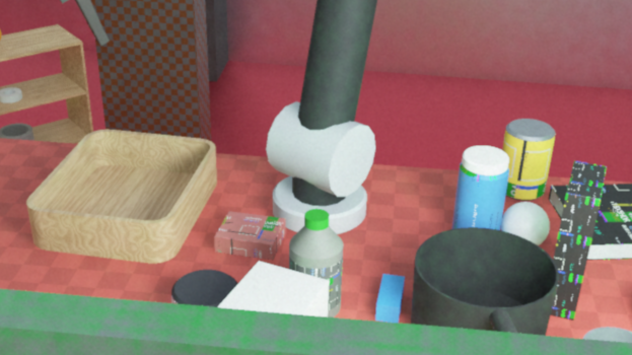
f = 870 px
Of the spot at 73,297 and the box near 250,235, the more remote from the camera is the box near 250,235.
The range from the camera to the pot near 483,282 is 1.140 meters.
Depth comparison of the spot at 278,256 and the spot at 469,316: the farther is the spot at 278,256.
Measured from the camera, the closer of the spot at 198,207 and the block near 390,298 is the block near 390,298.
